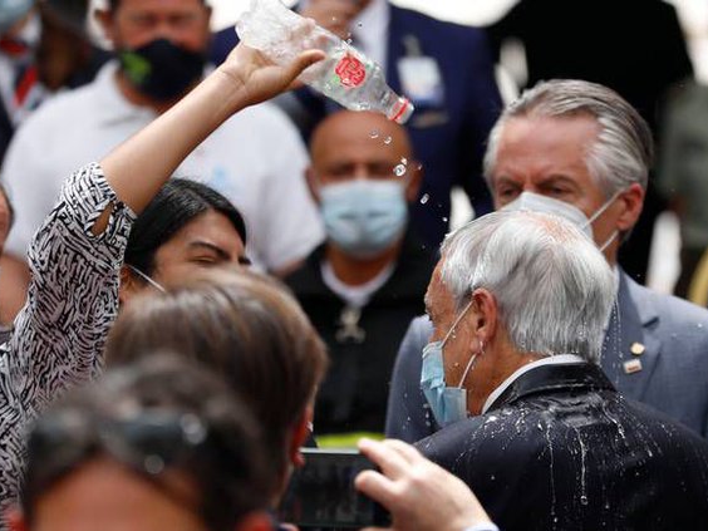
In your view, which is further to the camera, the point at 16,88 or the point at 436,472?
the point at 16,88

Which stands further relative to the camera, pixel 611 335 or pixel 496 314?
pixel 611 335

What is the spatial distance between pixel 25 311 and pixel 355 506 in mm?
1381

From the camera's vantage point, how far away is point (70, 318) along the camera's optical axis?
750 centimetres

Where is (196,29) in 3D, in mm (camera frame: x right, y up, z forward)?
(-558, 836, 14216)

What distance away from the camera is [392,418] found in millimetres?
10360

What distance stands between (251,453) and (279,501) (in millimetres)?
1445

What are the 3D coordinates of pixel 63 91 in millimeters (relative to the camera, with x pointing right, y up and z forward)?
(-1145, 688, 15814)

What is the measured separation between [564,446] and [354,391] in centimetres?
521

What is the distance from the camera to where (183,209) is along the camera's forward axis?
8.86m

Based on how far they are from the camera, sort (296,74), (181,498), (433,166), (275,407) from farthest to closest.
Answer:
(433,166) → (296,74) → (275,407) → (181,498)

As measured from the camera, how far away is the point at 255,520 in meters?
4.98

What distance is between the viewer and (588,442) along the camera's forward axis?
25.2 feet

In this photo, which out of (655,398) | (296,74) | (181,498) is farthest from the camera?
(655,398)

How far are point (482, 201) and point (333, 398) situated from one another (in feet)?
3.04

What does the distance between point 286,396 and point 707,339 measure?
456cm

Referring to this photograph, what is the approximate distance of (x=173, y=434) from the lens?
473cm

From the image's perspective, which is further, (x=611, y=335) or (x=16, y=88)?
(x=16, y=88)

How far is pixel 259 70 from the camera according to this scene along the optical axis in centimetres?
773

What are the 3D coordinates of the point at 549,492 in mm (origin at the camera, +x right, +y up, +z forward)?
(366, -426, 7526)

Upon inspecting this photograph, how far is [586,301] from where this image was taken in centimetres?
832

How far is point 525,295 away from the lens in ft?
27.2

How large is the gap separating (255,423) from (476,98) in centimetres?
935
